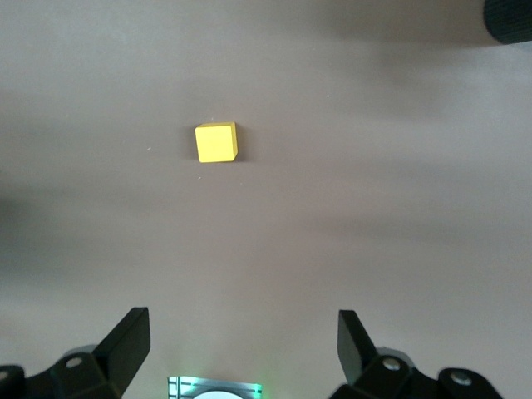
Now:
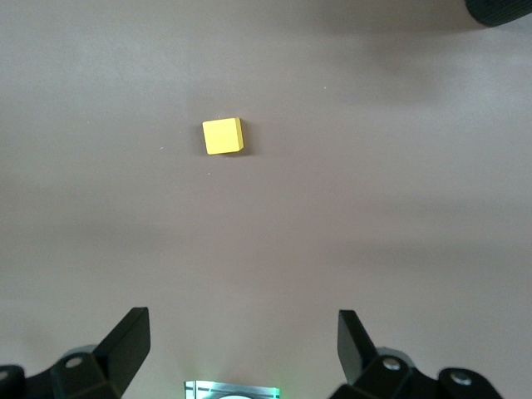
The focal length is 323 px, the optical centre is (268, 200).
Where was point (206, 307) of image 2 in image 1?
[192, 308]
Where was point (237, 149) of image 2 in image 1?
[231, 158]
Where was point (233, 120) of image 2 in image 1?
[228, 128]
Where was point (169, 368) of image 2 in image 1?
[152, 364]
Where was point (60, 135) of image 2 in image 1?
[34, 128]
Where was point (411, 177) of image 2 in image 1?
[408, 193]
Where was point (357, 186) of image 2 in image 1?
[352, 199]
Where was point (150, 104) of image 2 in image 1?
[136, 100]
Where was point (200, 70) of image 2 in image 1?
[194, 67]
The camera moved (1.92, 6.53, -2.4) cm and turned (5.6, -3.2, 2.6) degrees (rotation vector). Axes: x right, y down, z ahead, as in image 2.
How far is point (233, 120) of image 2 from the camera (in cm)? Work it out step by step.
In image 1: (228, 128)
Lens distortion: small
Corrected for the turn = (228, 128) rotated by (-5.6, 3.2, -2.6) degrees = (244, 162)
Disparity in y = 162 - 120 = 42 px
Pixels from centre = 162 - 200 = -38 px
Depth = (focal length * move down - pixels from centre * move ahead) / disparity = (323 * 6.53 - (-38) * (-2.4)) / 42 = (2109.19 - 91.2) / 42 = 2017.99 / 42 = 48.0 cm
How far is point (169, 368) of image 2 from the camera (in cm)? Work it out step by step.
In image 1: (152, 364)
Lens distortion: small
Corrected for the turn = (152, 364) rotated by (-5.6, 3.2, -2.6) degrees = (175, 407)
Disparity in y = 407 - 368 = 39 px
Pixels from centre = 407 - 200 = 207 px
Depth = (focal length * move down - pixels from centre * move ahead) / disparity = (323 * 6.53 - 207 * (-2.4)) / 39 = (2109.19 - (-496.8)) / 39 = 2605.99 / 39 = 66.8 cm
